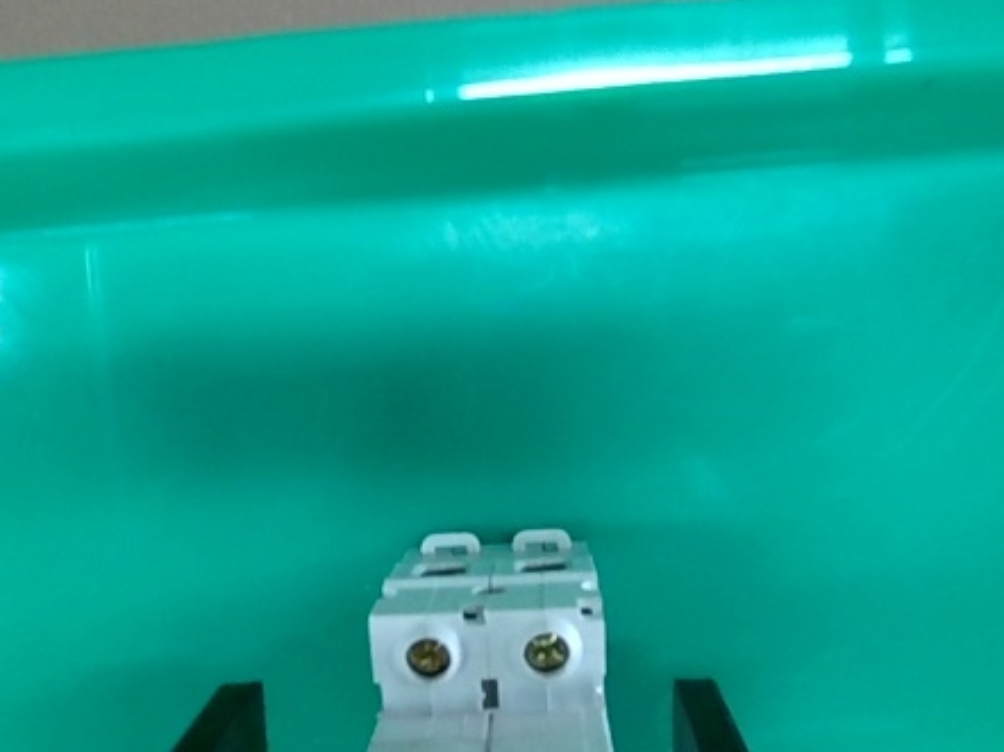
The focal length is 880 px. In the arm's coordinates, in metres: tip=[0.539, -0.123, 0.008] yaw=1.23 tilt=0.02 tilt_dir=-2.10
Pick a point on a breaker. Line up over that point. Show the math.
Breaker: at (482, 750)
Going straight down, the gripper lands at: (468, 712)
Gap right in the picture ≈ 0.005 m
Gap up in the picture ≈ 0.011 m (measured parallel to the ground, though from here the point appears below the landing spot)
Picture right, in the arm's axes = (cos(yaw), sin(yaw)) = (cos(1.23), sin(1.23)) = (0.334, 0.942)
Picture up, in the arm's axes = (-sin(yaw), cos(yaw)) = (-0.942, 0.334)
Move = gap right · picture right + gap up · picture up = 0.005 · (0.334, 0.942) + 0.011 · (-0.942, 0.334) = (-0.009, 0.008) m
Goal = tip + move = (0.539, -0.123) + (-0.009, 0.008) = (0.530, -0.115) m
Length of the move = √((-0.009)² + 0.008²) = 0.012 m
Lined up before moving (within 0.02 m)? 0.012 < 0.02, so yes
